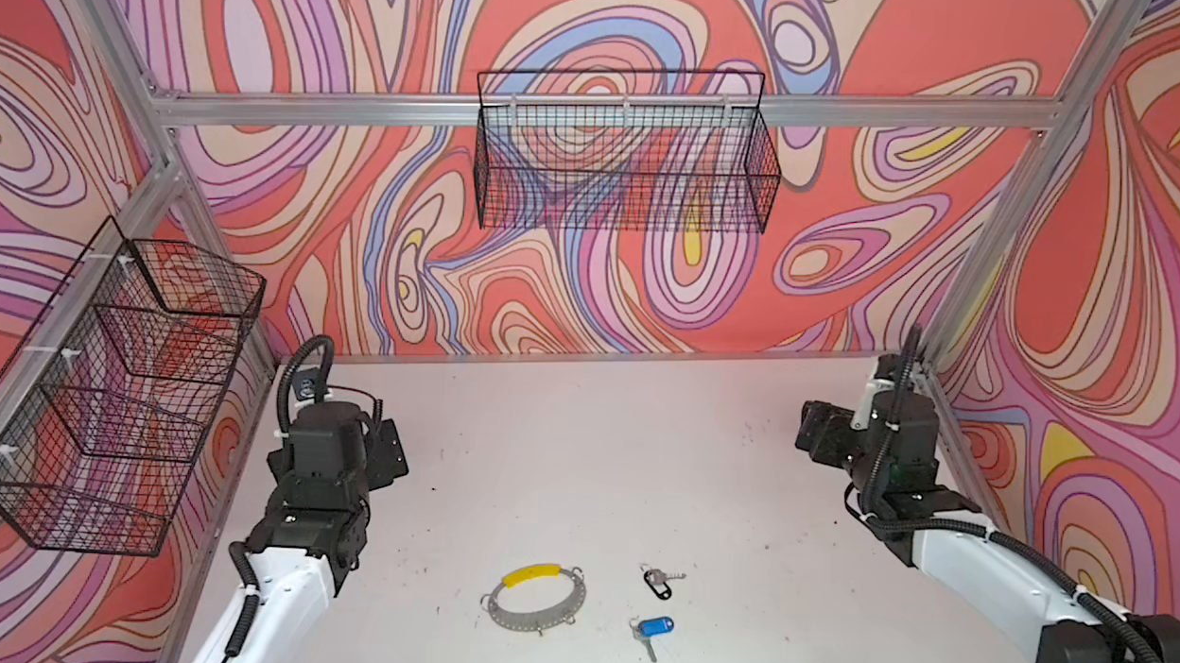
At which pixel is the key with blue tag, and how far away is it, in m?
(662, 625), 0.918 m
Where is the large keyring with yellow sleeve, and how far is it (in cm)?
(540, 620), 91.7 cm
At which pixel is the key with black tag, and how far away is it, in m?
(656, 577), 0.962 m
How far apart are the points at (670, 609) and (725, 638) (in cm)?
8.1
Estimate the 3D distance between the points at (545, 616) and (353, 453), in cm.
39.5
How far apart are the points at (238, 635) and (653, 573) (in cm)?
60.0
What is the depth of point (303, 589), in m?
0.53
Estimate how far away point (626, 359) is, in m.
1.29
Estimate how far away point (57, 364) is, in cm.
70.3
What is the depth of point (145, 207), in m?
0.89
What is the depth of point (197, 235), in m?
1.05
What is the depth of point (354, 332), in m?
1.24
